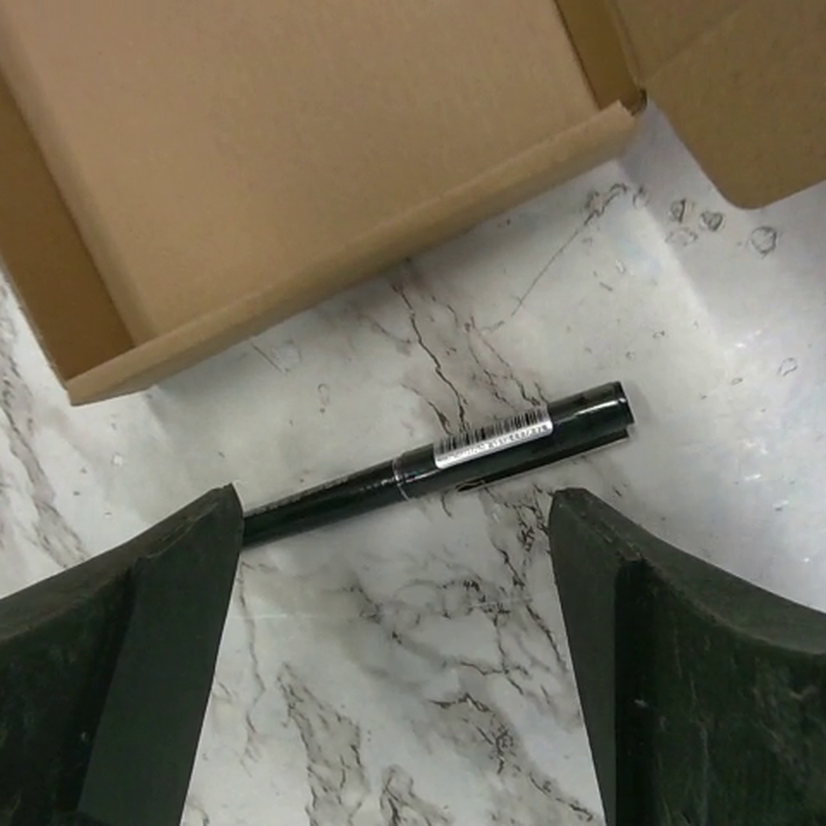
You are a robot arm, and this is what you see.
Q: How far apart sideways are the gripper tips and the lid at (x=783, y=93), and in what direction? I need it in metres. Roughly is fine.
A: My estimate is 0.06 m right.
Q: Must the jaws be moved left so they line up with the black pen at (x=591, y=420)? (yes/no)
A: no
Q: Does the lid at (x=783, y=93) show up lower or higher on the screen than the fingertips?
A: In the image, the lid at (x=783, y=93) appears higher than the fingertips.
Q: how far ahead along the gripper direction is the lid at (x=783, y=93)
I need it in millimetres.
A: 13 mm forward.
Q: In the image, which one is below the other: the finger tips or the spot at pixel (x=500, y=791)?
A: In the image, the spot at pixel (x=500, y=791) is below the finger tips.
